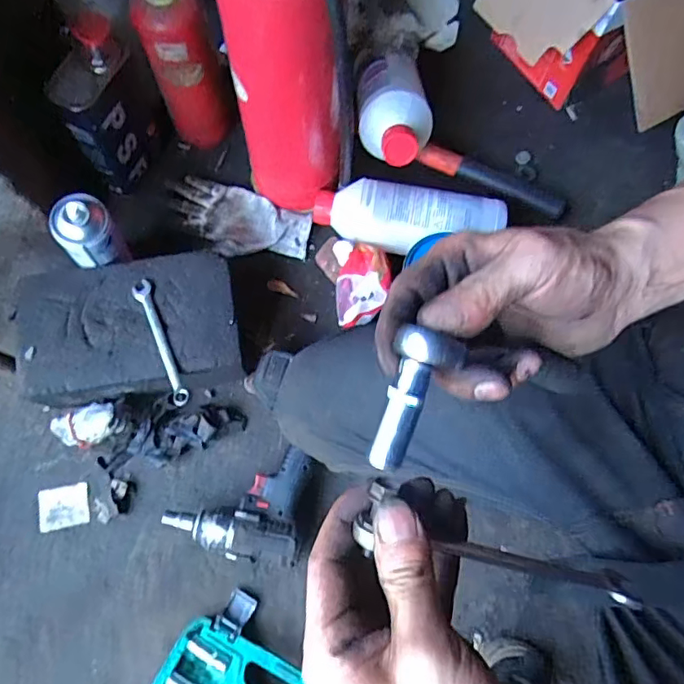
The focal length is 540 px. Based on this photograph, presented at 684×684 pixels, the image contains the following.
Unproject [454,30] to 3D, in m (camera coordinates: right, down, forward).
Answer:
(0.168, -0.464, 0.812)

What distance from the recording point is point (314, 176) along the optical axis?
0.749 metres

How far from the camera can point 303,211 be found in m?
0.804

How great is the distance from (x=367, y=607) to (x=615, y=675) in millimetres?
222

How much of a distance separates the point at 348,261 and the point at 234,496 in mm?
341

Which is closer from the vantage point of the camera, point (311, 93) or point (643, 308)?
point (643, 308)

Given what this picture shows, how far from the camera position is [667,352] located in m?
0.462

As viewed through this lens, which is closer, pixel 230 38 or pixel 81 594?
pixel 230 38

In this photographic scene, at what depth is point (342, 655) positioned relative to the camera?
224mm

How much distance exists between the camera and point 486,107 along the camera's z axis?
89.2 centimetres

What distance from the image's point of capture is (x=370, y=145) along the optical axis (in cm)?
73.0

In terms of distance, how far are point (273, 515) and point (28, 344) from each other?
350mm

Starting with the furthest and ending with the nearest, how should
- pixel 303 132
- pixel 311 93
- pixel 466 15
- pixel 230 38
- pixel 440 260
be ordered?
1. pixel 466 15
2. pixel 303 132
3. pixel 311 93
4. pixel 230 38
5. pixel 440 260

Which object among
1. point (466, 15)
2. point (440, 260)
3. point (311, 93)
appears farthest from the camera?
point (466, 15)

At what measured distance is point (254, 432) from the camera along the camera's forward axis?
720 millimetres

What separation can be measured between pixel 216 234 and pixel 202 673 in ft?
1.847

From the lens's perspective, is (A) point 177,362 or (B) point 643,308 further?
(A) point 177,362

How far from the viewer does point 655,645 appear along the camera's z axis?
0.357 metres

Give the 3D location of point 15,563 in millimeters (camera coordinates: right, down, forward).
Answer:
(-400, 272, 667)

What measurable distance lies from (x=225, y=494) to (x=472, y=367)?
1.728 feet

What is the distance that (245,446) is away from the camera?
0.714 m

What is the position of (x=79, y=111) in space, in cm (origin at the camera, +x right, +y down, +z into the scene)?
(-30.2, -26.5, 62.6)

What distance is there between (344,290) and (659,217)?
457 millimetres
